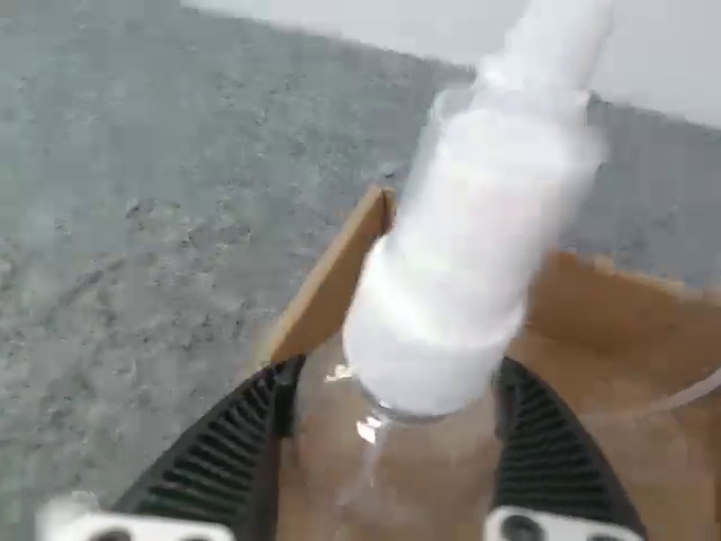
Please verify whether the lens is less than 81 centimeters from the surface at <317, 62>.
yes
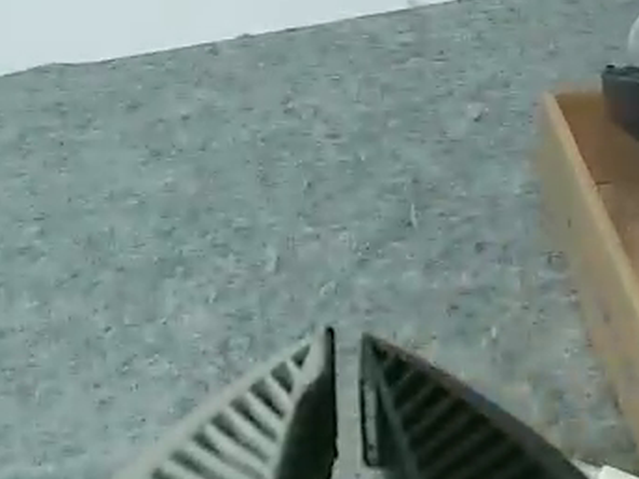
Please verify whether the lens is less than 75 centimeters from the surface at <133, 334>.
yes
